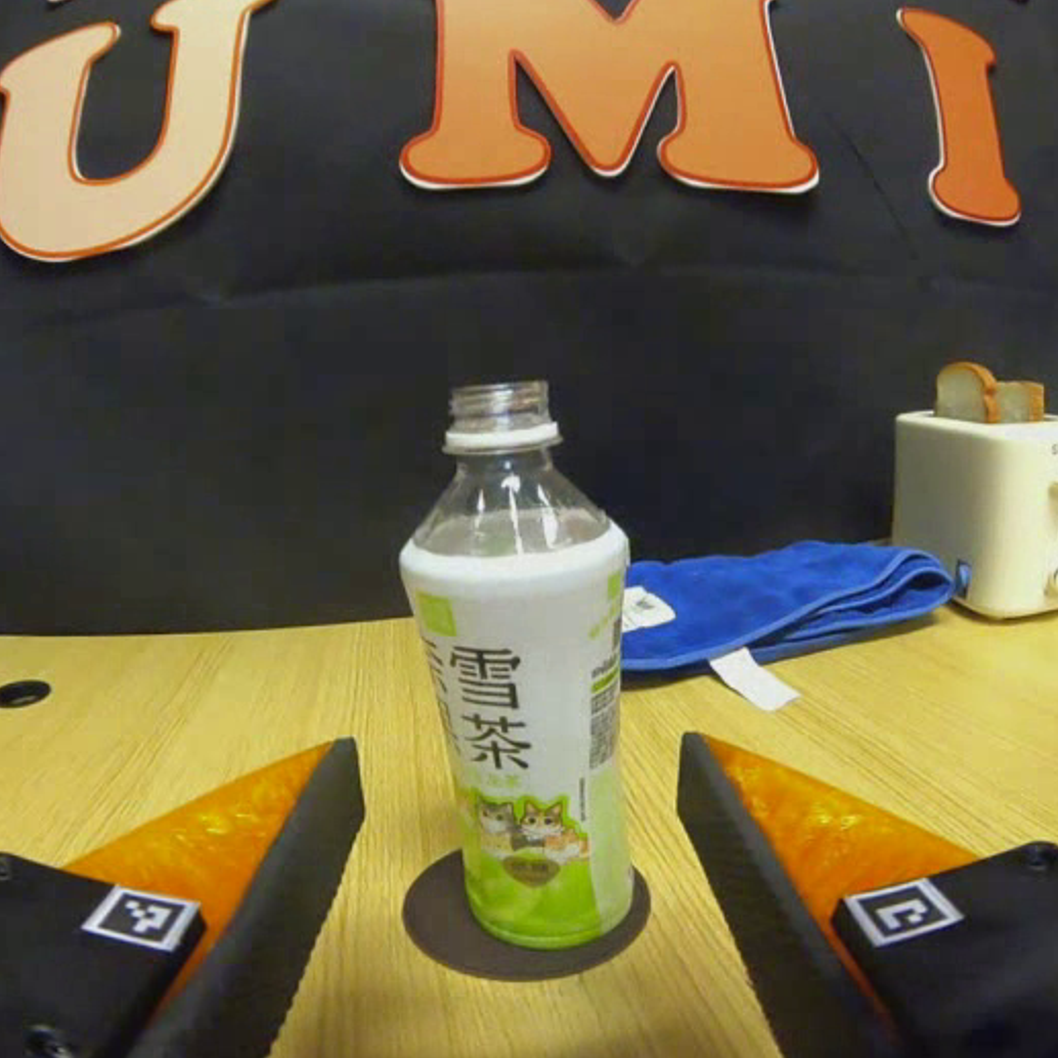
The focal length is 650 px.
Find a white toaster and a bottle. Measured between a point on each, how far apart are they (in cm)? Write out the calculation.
White toaster: pixel (999, 483), depth ≈ 35.0 cm
Bottle: pixel (518, 555), depth ≈ 13.1 cm
Offset across the image ≈ 32.5 cm
Depth offset = 35.0 − 13.1 = 21.9 cm
Straight-line distance = √(offset across the image² + depth offset²) = √(32.5² + 21.9²) = 39.2 cm
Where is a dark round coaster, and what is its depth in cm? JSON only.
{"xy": [445, 930], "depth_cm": 15.7}
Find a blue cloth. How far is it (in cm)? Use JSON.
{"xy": [782, 602], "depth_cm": 39.3}
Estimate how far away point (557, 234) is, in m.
0.437
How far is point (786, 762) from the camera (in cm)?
25.7
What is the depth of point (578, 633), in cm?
13.2
